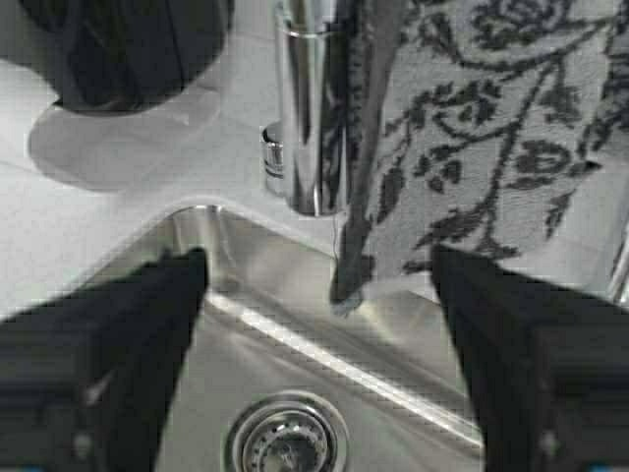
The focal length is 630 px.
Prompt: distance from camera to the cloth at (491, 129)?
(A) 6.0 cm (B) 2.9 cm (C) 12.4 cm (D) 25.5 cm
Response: D

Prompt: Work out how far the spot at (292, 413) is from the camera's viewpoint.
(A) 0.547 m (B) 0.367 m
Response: A

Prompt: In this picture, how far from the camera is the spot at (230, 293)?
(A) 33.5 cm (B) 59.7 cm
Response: B

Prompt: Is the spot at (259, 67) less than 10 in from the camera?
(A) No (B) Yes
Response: A

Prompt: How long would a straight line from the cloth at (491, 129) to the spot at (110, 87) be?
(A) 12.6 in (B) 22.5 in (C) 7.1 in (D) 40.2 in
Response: A

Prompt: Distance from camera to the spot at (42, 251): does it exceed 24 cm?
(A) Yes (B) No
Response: A

